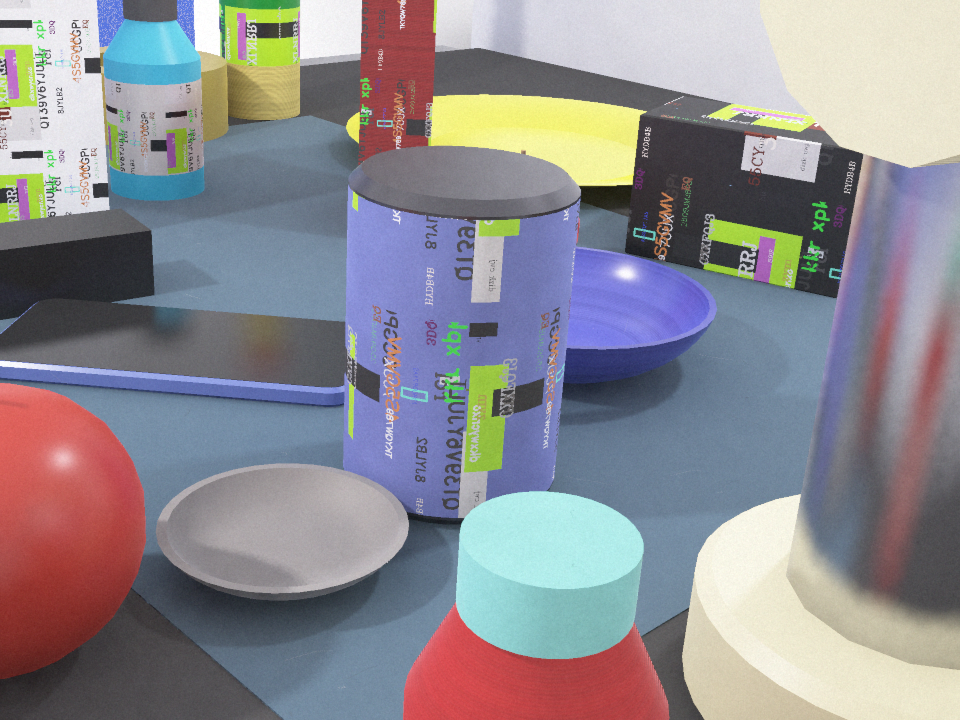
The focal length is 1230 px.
(1) How far off is the bowl at 282,530 from the bottle at 154,105? Answer in metres.
Solution: That's roughly 0.388 meters.
(2) Can you measure the can at 456,324 to the phone at 177,352? Answer in metres.
Solution: About 0.172 meters apart.
(3) Of the phone at 177,352 and the bowl at 282,530, which is a longer way from the camera?
Solution: The phone, I'd say.
(4) How far apart, point to point, are the spot at pixel 86,628 and the spot at pixel 101,578? Answer in metres.
Solution: Approximately 0.015 meters.
(5) Distance to the bottle at 154,105 exceeds distance to the spot at pixel 101,578 by how much? Answer in metres.
Solution: Close to 0.394 meters.
(6) Is the spot at pixel 906,450 nearer the camera than the can at 456,324, or is it the reverse?
Solution: It looks like the spot at pixel 906,450 is nearer.
